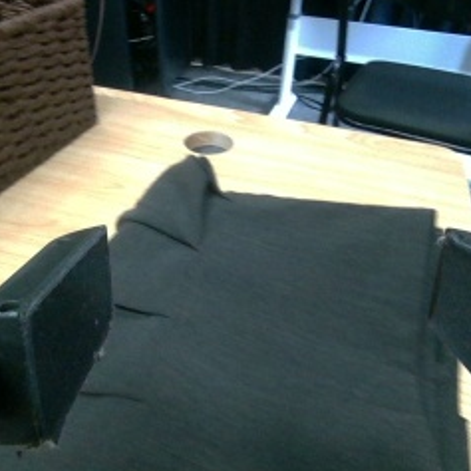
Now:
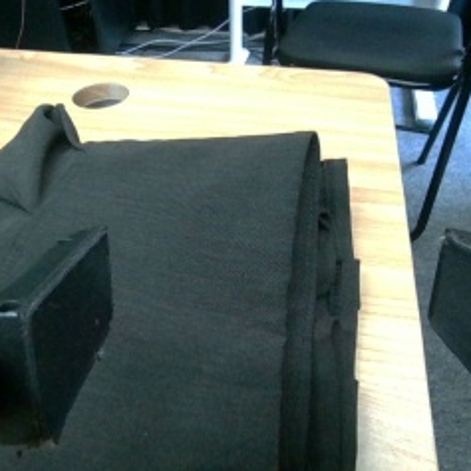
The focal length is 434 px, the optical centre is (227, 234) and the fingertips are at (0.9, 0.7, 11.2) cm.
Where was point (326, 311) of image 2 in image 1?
[433, 357]
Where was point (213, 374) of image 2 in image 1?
[365, 398]
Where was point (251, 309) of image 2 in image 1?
[387, 349]
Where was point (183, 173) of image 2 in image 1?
[321, 231]
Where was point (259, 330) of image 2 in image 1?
[395, 368]
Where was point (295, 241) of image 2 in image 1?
[422, 298]
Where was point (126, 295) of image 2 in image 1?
[282, 325]
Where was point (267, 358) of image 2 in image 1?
[406, 391]
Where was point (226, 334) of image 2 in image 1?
[368, 367]
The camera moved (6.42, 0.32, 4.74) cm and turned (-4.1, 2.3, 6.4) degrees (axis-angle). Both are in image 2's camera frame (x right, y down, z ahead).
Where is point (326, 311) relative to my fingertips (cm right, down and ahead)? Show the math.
Match in image 1: (433, 357)
Lens distortion: small
With the camera's turn undone = (433, 357) rotated by (4.1, -2.3, -6.4) degrees = (419, 300)
Disparity in x = 419 - 326 = 93 px
Pixels from centre = 419 - 227 = 192 px
Depth = (focal length * move right - pixels from centre * move ahead) / disparity = (434 * 6.42 - 192 * 4.74) / 93 = (2786.28 - 910.08) / 93 = 1876.2 / 93 = 20.2 cm
Right of the camera = (x - centre x) * depth / focal length = (326 - 227) * 20.2 / 434 = 4.6 cm
Down from the camera = (y - centre y) * depth / focal length = (311 - 234) * 20.2 / 434 = 3.6 cm
From the fingertips = (right, down, depth) - fingertips = (4.6, 3.6, 20.2) - (0.9, 0.7, 11.2) = (3.7, 2.9, 9.0) cm
Would closing now pinch that exact spot? no
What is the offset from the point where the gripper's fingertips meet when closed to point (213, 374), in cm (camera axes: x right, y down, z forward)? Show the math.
Match in image 1: (365, 398)
Lens distortion: small
With the camera's turn undone = (365, 398) rotated by (4.1, -2.3, -6.4) degrees = (358, 347)
Disparity in x = 358 - 213 = 145 px
Pixels from centre = 358 - 227 = 131 px
Depth = (focal length * move right - pixels from centre * move ahead) / disparity = (434 * 6.42 - 131 * 4.74) / 145 = (2786.28 - 620.94) / 145 = 2165.34 / 145 = 14.9 cm
Right of the camera = (x - centre x) * depth / focal length = (213 - 227) * 14.9 / 434 = -0.5 cm
Down from the camera = (y - centre y) * depth / focal length = (374 - 234) * 14.9 / 434 = 4.8 cm
From the fingertips = (right, down, depth) - fingertips = (-0.5, 4.8, 14.9) - (0.9, 0.7, 11.2) = (-1.4, 4.1, 3.7) cm
Would closing now pinch that exact spot? no
